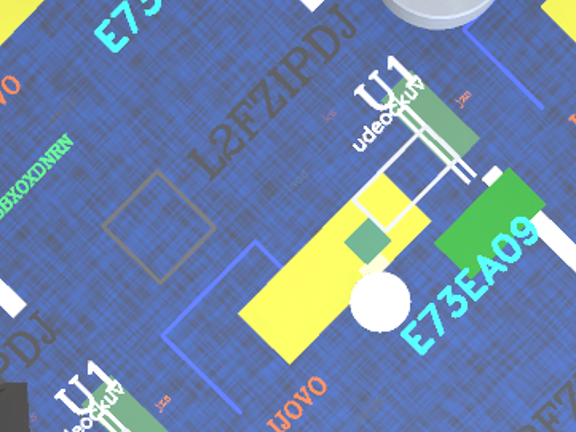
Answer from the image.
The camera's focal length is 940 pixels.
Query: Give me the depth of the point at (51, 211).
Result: 413 mm
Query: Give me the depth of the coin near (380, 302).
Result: 398 mm
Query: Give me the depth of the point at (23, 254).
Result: 415 mm
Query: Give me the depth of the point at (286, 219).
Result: 404 mm
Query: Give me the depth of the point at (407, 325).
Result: 398 mm
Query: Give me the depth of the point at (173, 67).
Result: 408 mm
